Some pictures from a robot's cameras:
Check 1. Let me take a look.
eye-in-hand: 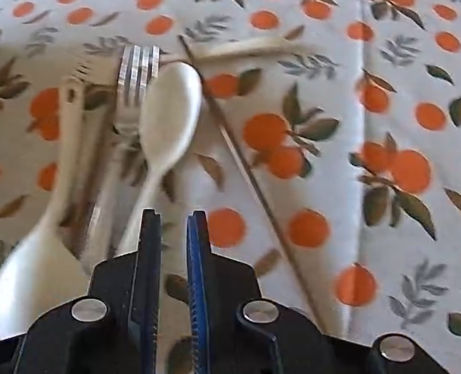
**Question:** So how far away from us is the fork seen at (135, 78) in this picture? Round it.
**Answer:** Approx. 27 centimetres

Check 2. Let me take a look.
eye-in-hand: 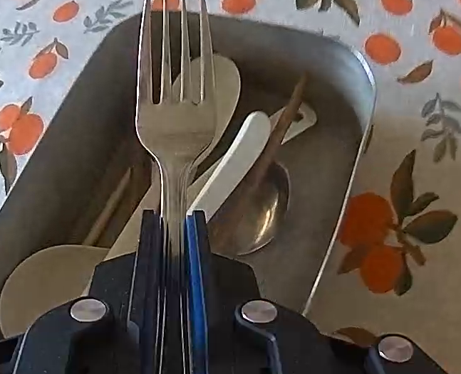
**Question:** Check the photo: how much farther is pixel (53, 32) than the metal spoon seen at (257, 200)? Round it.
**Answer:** Approx. 9 centimetres

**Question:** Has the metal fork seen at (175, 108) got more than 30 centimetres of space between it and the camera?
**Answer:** No

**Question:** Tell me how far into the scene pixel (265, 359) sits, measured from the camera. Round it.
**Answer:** Approx. 8 centimetres

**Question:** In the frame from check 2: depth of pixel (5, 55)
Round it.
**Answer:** Approx. 27 centimetres

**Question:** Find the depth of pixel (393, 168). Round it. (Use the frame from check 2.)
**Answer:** Approx. 20 centimetres

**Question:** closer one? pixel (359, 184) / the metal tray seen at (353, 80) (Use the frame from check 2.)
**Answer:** The metal tray seen at (353, 80)

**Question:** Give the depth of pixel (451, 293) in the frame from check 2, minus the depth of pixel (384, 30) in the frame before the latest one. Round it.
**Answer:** -12 centimetres

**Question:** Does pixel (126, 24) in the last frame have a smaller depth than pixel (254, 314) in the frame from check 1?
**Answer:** No

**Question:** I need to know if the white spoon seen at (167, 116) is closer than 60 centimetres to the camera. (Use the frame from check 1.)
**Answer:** Yes

